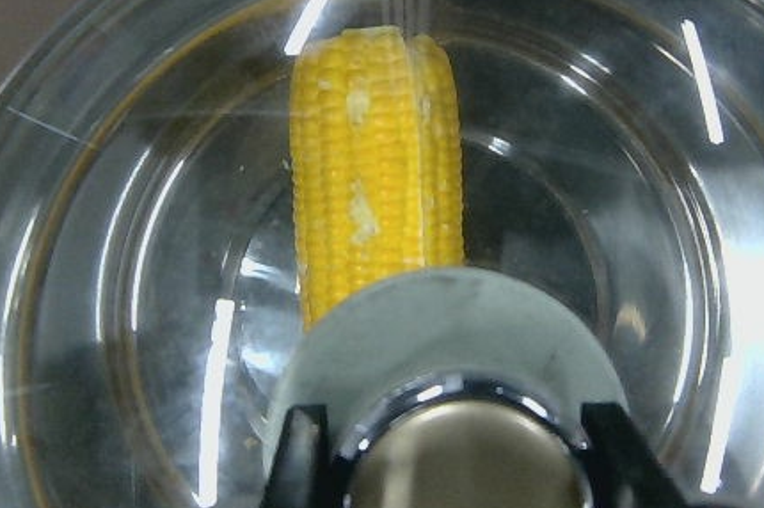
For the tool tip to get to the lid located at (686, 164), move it 0.08 m to the right, 0.05 m up and 0.09 m forward.
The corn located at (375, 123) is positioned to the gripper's left.
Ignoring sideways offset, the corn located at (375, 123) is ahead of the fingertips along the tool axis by 0.07 m.
